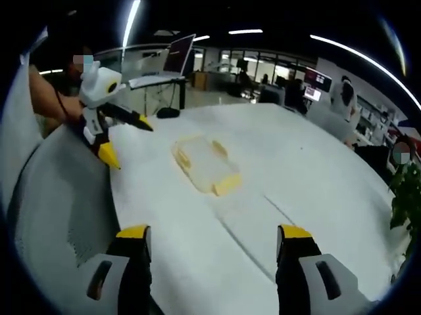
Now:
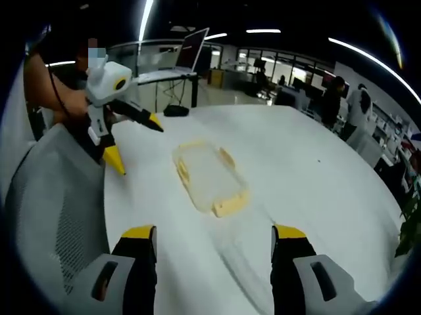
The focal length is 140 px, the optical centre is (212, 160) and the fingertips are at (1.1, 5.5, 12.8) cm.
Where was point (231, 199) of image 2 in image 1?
[227, 182]
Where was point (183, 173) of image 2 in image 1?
[184, 162]
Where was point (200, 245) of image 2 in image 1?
[204, 219]
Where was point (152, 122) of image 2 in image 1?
[142, 123]
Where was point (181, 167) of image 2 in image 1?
[182, 157]
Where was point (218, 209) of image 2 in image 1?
[217, 189]
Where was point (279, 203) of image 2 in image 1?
[270, 184]
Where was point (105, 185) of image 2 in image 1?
[111, 176]
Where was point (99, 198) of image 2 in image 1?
[107, 187]
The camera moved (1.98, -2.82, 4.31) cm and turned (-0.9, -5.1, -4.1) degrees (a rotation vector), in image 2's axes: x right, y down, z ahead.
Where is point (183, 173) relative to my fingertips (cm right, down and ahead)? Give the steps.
Match in image 1: (184, 162)
Lens distortion: small
Corrected for the turn = (184, 162) rotated by (0.9, 5.1, 4.1) degrees = (197, 158)
Parallax in y = 158 - 173 = -15 px
Pixels from centre = 158 - 160 = -2 px
Depth = (focal length · move down - pixels from centre · move ahead) / parallax = (140 · (-2.82) - (-2) · 4.31) / (-15) = (-394.8 - (-8.62)) / (-15) = -386.18 / (-15) = 25.7 cm
Right of the camera ≈ -5.5 cm
Down from the camera ≈ 2.4 cm
Offset = (right, down, depth) - fingertips = (-5.5, 2.4, 25.7) - (1.1, 5.5, 12.8) = (-6.6, -3.1, 12.9) cm
Between the fingers? no
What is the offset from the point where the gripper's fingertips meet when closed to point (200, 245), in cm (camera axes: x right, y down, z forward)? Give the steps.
Match in image 1: (204, 219)
Lens distortion: too large to triangulate
Depth by eye ≈ 17.6 cm
Right of the camera ≈ -1.8 cm
Down from the camera ≈ 12.3 cm
Offset = (right, down, depth) - fingertips = (-1.8, 12.3, 17.6) - (1.1, 5.5, 12.8) = (-2.9, 6.8, 4.8) cm
Between the fingers? no
